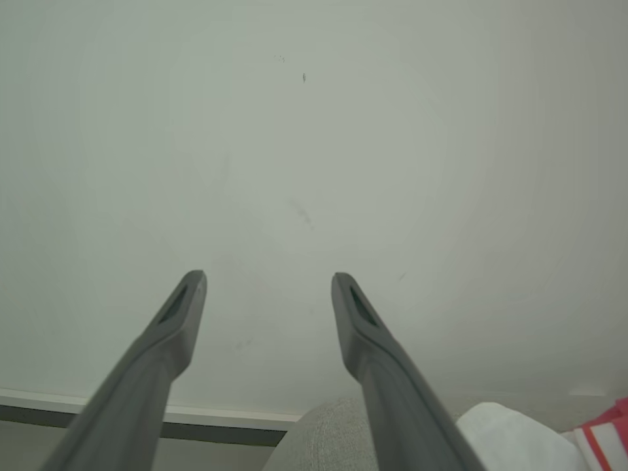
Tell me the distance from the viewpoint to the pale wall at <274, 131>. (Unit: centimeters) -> Roughly 39.3 centimeters.
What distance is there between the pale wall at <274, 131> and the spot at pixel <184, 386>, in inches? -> Roughly 16.4 inches.
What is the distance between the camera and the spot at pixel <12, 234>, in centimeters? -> Roughly 37.9 centimeters.
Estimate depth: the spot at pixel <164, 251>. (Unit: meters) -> Roughly 0.415 meters.
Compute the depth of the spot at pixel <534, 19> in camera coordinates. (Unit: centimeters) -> Roughly 39.7 centimeters.
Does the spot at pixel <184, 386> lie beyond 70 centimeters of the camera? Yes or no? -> No.
